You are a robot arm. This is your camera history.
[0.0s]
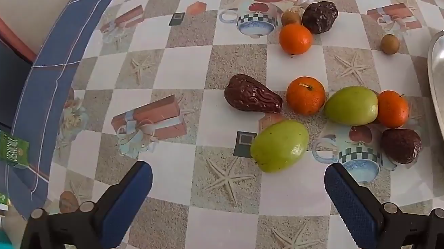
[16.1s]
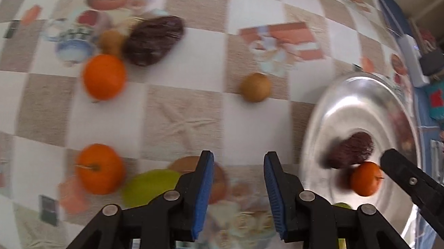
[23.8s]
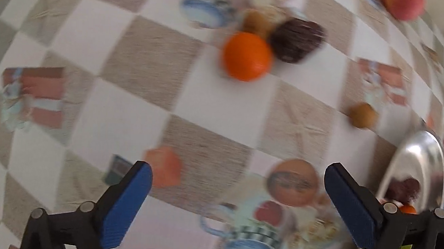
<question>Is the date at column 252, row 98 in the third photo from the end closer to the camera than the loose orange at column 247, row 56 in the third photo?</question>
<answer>No.</answer>
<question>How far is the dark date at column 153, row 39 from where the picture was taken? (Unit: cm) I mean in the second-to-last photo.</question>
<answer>13.9</answer>
